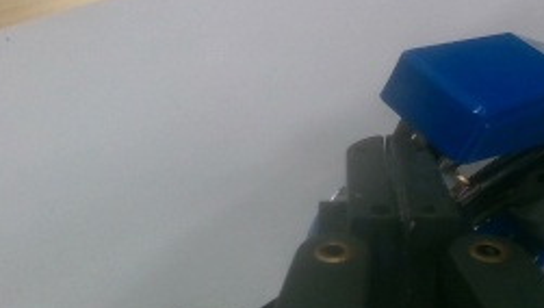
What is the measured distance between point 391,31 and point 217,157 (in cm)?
11.0

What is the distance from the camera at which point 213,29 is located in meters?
0.233

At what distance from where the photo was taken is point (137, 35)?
232 millimetres

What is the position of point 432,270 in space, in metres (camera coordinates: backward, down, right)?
(-0.062, 0.016, 0.022)

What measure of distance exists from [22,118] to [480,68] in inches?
7.04

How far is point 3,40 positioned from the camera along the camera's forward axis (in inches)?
9.17

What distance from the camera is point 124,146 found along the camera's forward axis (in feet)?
0.610

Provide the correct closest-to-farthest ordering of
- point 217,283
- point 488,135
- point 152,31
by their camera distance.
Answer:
point 488,135
point 217,283
point 152,31

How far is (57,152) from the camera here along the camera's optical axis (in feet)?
0.610

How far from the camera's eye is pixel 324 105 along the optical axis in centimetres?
19.5

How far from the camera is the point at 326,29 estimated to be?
0.229 metres

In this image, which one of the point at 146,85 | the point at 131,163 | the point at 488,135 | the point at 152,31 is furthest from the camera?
the point at 152,31

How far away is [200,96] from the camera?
202mm

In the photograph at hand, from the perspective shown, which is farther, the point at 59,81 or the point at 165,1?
the point at 165,1

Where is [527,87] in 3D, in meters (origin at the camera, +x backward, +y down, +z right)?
(-0.079, -0.012, 0.046)

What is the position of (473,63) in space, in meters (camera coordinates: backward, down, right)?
(-0.082, -0.017, 0.037)

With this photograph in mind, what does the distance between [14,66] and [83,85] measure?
0.035 m

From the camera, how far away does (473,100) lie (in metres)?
0.075

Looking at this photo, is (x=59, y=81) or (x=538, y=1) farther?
(x=538, y=1)

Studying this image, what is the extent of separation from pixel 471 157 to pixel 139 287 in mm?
110

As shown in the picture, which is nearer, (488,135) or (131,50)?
(488,135)

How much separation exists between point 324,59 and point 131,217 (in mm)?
107

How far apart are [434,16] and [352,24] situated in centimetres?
4.4
